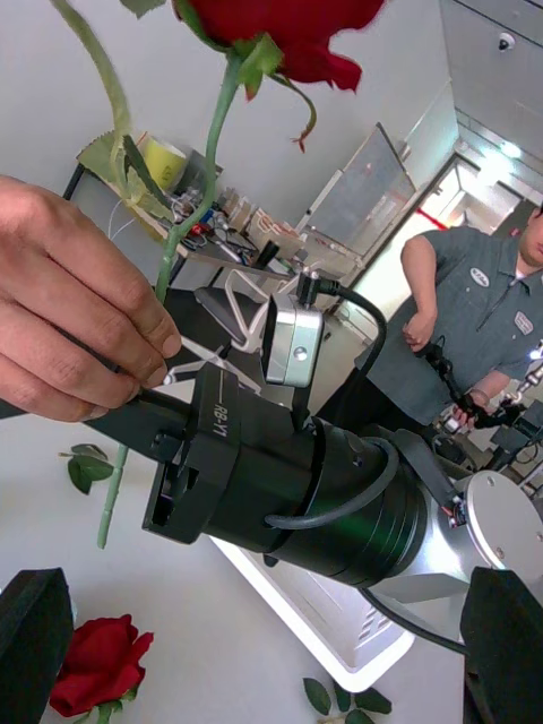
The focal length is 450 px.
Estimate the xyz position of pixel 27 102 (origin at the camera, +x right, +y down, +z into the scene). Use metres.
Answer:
(-0.971, -1.048, 1.765)

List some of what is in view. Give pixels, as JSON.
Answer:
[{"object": "red flower", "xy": [282, 28]}]

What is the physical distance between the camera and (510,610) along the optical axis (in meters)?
0.086

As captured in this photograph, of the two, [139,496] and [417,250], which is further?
[417,250]

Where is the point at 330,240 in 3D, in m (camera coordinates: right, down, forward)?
(0.601, -1.190, 4.320)

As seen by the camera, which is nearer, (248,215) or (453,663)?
(453,663)

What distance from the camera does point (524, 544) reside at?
24.5cm

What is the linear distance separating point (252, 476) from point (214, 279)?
3.559 metres

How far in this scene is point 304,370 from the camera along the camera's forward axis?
221 mm

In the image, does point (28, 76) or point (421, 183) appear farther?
point (421, 183)

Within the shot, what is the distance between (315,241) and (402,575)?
4.063 meters

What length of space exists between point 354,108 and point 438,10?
97.1cm

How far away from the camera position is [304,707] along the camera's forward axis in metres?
0.512

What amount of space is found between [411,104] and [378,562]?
4596 millimetres

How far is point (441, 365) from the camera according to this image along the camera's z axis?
1.321 meters

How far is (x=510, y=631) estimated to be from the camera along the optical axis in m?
0.085

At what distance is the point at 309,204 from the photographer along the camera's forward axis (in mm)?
3805

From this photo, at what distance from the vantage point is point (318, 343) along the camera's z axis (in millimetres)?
218
